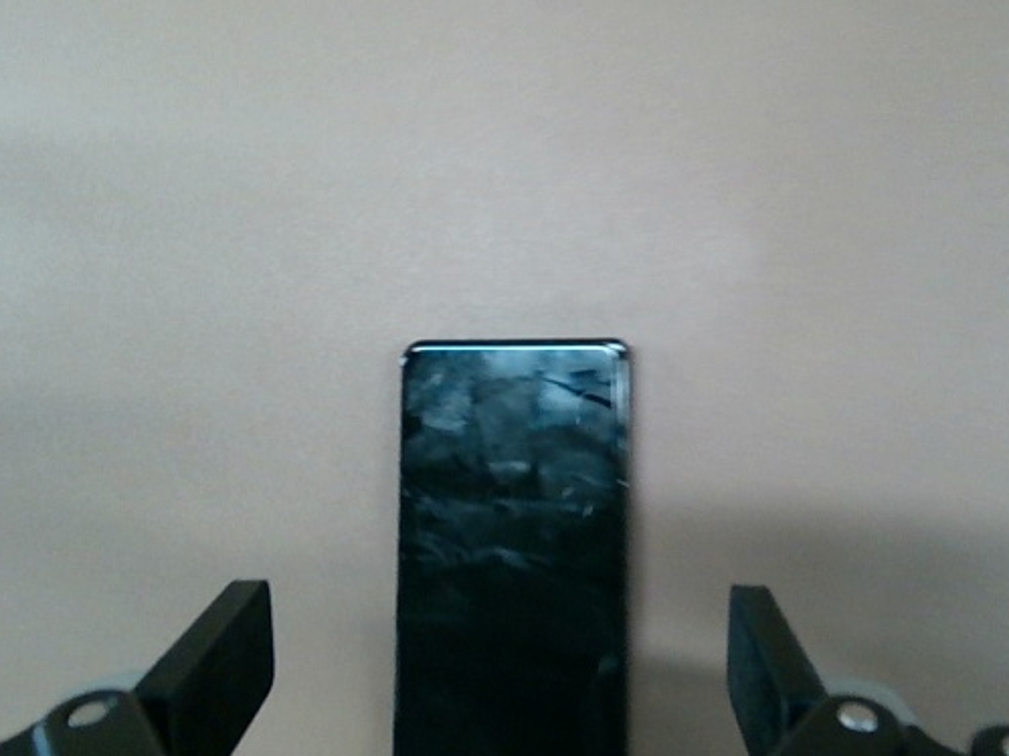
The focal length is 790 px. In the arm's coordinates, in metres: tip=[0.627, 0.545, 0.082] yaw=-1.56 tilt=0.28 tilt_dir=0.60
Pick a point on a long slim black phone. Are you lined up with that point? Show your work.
Long slim black phone: pixel (512, 562)
Where the gripper would land: (558, 547)
Error right in the picture ≈ -0.014 m
Error up in the picture ≈ -0.005 m
Picture right, in the arm's axes = (cos(yaw), sin(yaw)) = (cos(-1.56), sin(-1.56)) = (0.011, -1.000)
Picture up, in the arm's axes = (-sin(yaw), cos(yaw)) = (1.000, 0.011)
Move = error right × picture right + error up × picture up = -0.014 × (0.011, -1.000) + (-0.005) × (1.000, 0.011) = (-0.005, 0.014) m
Goal = tip + move = (0.627, 0.545) + (-0.005, 0.014) = (0.622, 0.559) m
Distance to move = √((-0.005)² + 0.014²) = 0.015 m
Lined up (within 0.02 m)? 0.015 < 0.02, so yes
